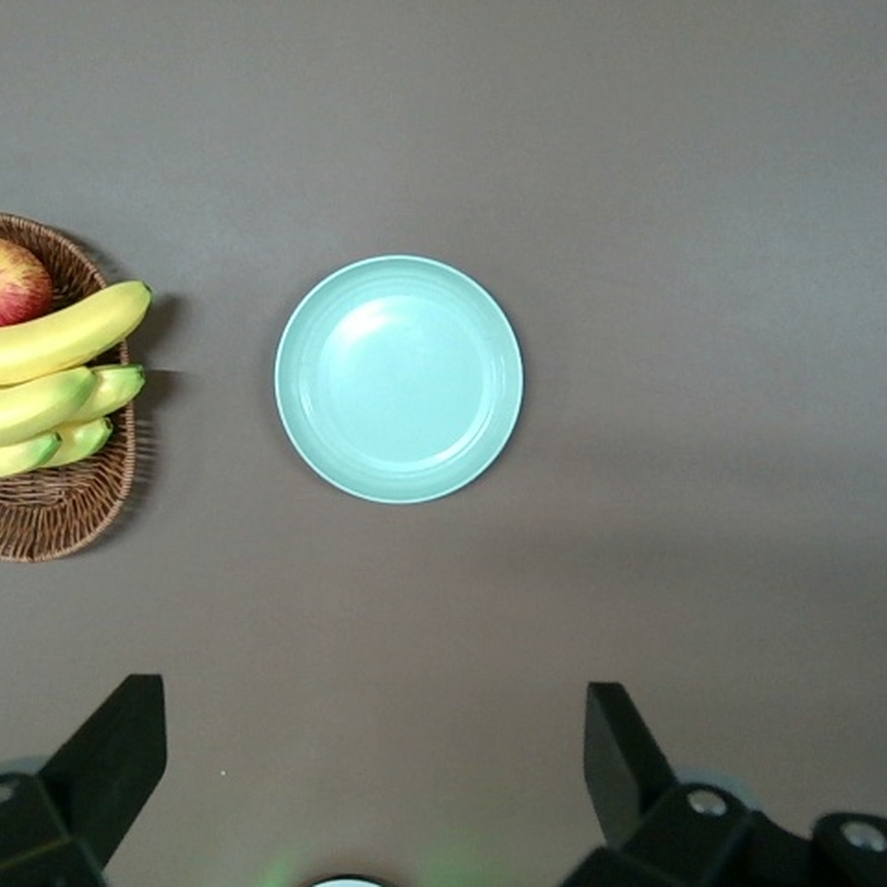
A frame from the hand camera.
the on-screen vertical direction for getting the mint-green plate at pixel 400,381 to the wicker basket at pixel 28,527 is down
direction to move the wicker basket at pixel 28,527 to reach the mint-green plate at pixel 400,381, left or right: right
